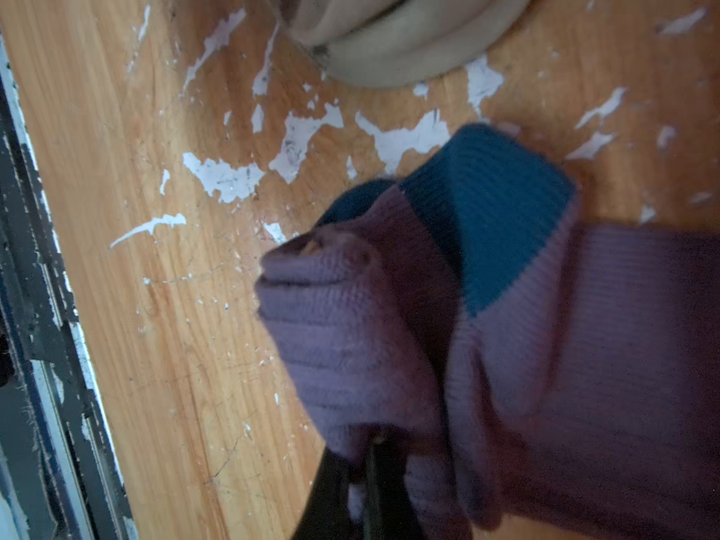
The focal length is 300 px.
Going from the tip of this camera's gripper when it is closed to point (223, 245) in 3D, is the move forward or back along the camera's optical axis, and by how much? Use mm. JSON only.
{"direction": "forward", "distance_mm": 28}

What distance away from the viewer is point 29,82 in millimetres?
144

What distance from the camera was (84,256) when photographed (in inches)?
5.96

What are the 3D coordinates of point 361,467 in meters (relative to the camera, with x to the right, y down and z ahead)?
(0.000, 0.046, 0.076)

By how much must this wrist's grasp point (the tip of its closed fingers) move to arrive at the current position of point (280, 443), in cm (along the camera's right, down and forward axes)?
(-3.2, 2.2, 3.6)

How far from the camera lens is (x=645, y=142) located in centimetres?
7.8

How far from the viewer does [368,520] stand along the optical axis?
6.5 centimetres

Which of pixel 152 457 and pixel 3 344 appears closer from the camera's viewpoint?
pixel 152 457

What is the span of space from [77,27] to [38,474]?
0.252m

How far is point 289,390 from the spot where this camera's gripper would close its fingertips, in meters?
0.040

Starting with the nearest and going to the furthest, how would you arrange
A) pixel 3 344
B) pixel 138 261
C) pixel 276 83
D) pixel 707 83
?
pixel 707 83
pixel 276 83
pixel 138 261
pixel 3 344

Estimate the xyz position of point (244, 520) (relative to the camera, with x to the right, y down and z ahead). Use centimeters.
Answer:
(-5.5, 11.1, 14.5)

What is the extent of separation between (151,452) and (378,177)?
17.5cm

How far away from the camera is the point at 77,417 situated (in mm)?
182

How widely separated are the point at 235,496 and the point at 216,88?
0.550 feet

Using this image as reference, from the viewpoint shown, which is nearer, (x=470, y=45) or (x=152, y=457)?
(x=470, y=45)

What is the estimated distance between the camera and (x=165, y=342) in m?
0.143

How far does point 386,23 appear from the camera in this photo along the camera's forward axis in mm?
74

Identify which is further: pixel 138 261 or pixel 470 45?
pixel 138 261

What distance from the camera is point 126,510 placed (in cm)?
18.0

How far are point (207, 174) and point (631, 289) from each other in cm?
14.5

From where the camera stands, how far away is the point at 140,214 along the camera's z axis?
0.135 m

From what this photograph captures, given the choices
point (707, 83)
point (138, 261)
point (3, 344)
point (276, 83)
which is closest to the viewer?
point (707, 83)

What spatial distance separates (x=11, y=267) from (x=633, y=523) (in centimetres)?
30.9

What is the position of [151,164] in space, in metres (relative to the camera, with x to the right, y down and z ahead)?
(-0.090, -0.043, 0.129)

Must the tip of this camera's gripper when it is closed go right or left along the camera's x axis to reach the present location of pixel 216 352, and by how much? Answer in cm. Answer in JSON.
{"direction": "left", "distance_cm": 6.2}

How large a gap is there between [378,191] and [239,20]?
0.258ft
